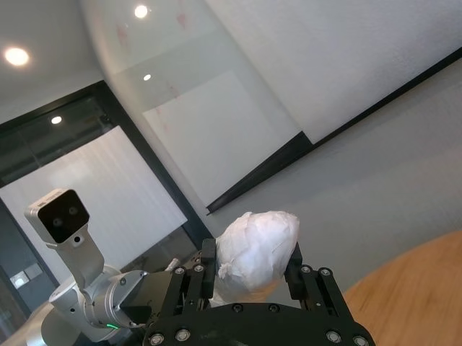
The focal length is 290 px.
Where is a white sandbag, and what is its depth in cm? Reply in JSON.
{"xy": [255, 246], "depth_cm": 14.4}
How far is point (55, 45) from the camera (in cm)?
192.8
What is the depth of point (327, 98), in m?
0.573
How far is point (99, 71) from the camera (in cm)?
237.8
